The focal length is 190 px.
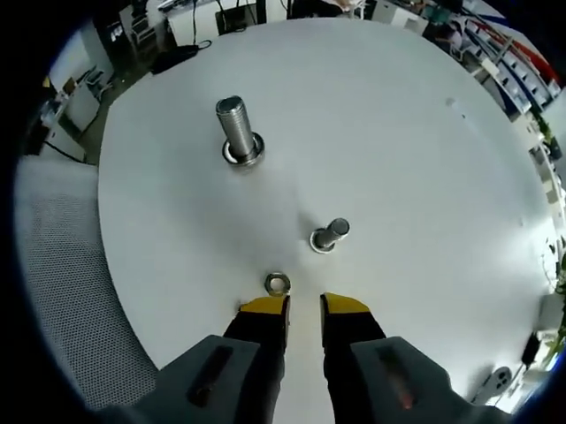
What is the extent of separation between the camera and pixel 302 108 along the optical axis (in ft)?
0.585

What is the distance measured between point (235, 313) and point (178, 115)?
227 mm

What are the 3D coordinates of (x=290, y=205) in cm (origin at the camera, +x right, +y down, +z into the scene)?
(-0.6, -0.5, 14.6)

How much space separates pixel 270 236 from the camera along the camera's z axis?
0.454ft

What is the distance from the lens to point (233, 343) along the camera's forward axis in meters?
0.055

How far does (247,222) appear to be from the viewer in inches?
5.54

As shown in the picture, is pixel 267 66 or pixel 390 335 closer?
pixel 390 335

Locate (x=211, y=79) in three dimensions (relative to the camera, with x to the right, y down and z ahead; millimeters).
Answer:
(-122, -188, 195)

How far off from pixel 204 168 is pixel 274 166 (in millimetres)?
65

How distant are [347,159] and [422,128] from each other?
0.436 ft

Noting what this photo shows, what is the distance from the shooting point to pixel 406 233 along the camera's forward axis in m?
0.144

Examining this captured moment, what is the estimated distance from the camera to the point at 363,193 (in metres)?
0.152

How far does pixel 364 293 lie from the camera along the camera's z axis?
129 mm

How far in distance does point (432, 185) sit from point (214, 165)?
0.719 ft

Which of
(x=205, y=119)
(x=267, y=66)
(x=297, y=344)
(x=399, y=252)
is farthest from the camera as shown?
(x=267, y=66)

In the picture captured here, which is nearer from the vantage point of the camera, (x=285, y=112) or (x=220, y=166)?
(x=220, y=166)

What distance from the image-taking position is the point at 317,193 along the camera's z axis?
0.492 ft

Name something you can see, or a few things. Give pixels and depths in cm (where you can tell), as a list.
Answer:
- small silver metal ring [277, 283]
- short silver threaded stud [329, 235]
- round white table [442, 132]: 18.9 cm
